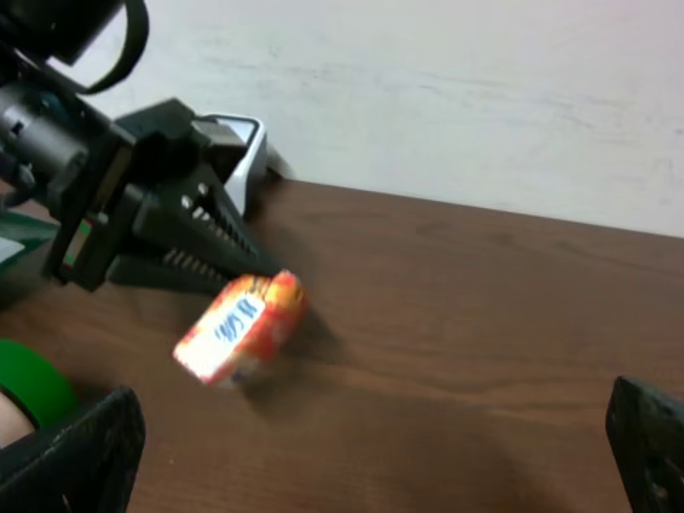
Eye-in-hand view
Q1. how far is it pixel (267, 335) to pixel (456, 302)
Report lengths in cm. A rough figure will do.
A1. About 22 centimetres.

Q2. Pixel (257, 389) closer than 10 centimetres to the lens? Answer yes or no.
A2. no

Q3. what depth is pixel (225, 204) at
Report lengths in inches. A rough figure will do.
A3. It's roughly 10 inches from the lens.

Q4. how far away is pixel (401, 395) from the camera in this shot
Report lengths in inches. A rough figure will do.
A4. 12 inches, roughly.

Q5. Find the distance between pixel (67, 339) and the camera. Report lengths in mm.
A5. 344 millimetres from the camera.

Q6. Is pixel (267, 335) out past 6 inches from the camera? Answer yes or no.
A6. yes

